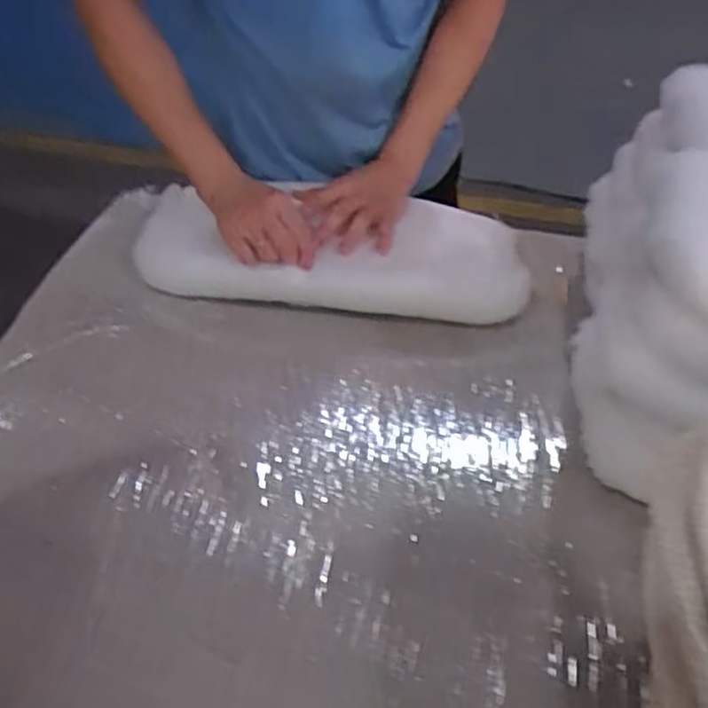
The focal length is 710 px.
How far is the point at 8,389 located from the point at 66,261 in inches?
8.77

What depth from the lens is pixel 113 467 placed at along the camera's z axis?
0.689m

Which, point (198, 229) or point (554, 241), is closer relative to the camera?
point (198, 229)

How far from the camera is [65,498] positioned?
659mm

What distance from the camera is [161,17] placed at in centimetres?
87.1

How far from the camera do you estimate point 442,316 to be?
2.801 ft

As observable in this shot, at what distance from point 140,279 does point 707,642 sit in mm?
704

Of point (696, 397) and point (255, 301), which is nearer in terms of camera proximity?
point (696, 397)

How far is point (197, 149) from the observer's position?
79.6cm

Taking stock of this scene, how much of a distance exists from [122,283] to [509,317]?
0.471m

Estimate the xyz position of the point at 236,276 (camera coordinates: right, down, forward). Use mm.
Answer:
(-139, -92, 839)

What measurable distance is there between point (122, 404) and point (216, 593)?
0.255 metres

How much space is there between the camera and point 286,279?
0.830 m

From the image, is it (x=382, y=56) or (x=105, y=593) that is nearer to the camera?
(x=105, y=593)

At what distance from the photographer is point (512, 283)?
845 millimetres

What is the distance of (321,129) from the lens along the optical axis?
2.991 feet

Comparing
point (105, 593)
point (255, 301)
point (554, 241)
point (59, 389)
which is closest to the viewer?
point (105, 593)

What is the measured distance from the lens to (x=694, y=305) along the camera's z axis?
544 millimetres

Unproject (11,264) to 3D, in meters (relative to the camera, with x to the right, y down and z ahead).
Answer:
(-0.992, -0.259, 2.061)

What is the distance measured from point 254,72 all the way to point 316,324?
32.0 centimetres

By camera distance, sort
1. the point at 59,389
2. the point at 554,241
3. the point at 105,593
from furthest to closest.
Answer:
the point at 554,241
the point at 59,389
the point at 105,593

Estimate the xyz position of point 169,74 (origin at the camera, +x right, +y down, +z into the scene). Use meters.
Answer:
(-0.208, -0.314, 0.800)

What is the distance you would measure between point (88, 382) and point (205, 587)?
0.935 ft
